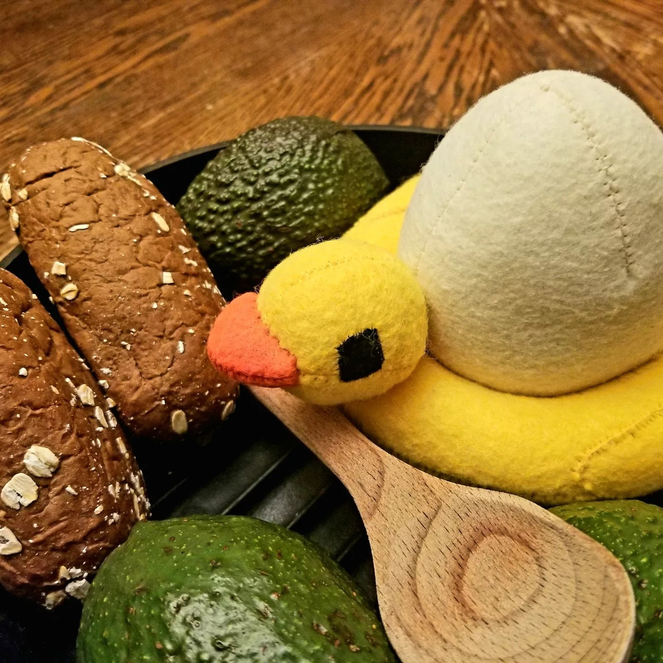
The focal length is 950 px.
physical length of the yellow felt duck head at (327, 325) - 63 millimeters
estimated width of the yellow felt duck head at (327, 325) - 45 millimeters
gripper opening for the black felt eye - 13 millimeters
